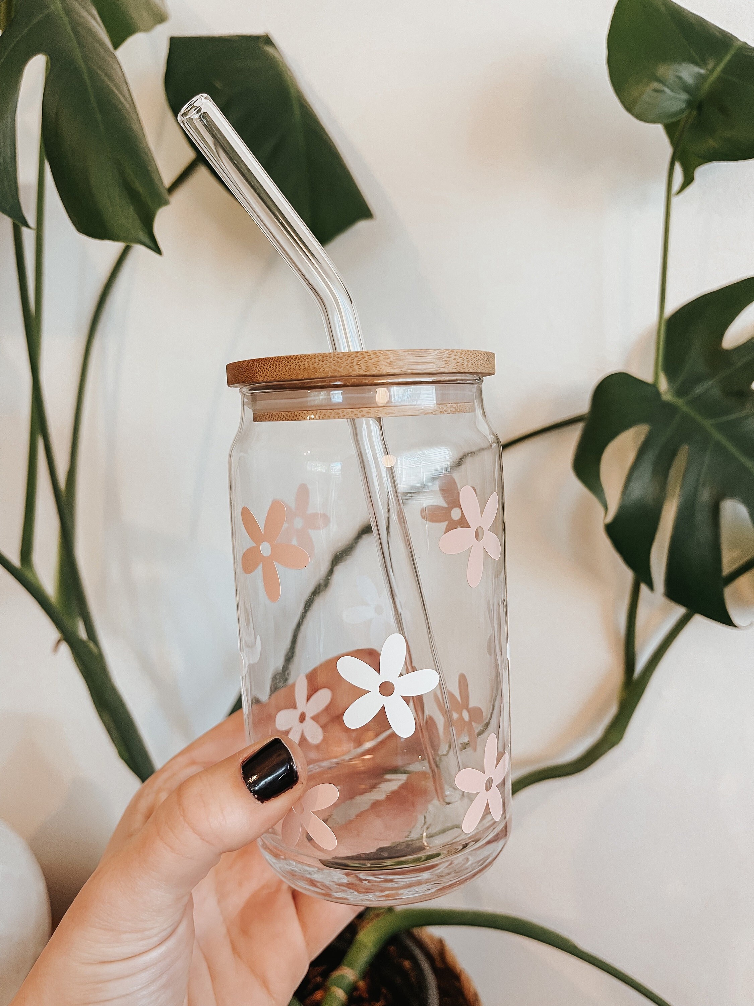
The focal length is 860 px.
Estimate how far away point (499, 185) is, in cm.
29.3
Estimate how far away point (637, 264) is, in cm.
28.7
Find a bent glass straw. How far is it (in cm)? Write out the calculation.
Position in the image: (344, 341)
Endpoints: (203, 95), (444, 799)
Size in the image = √((444 - 203)² + (799 - 95)²) = 744 px
Actual size ≈ 19.4 cm
Depth = focal length × actual size / size in the image = 860 × 19.4 / 744 = 22.4 cm
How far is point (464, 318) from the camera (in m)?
0.303
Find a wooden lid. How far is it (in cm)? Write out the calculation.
Position in the image: (360, 365)
Endpoints: (225, 371), (493, 359)
Size in the image = √((493 - 225)² + (371 - 359)²) = 268 px
Actual size ≈ 6.0 cm
Depth = focal length × actual size / size in the image = 860 × 6.0 / 268 = 19.3 cm
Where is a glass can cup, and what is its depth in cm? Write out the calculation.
Position in the image: (376, 616)
Endpoints: (356, 354), (400, 901)
Size in the image = √((400 - 356)² + (901 - 354)²) = 549 px
Actual size ≈ 14.2 cm
Depth = focal length × actual size / size in the image = 860 × 14.2 / 549 = 22.2 cm
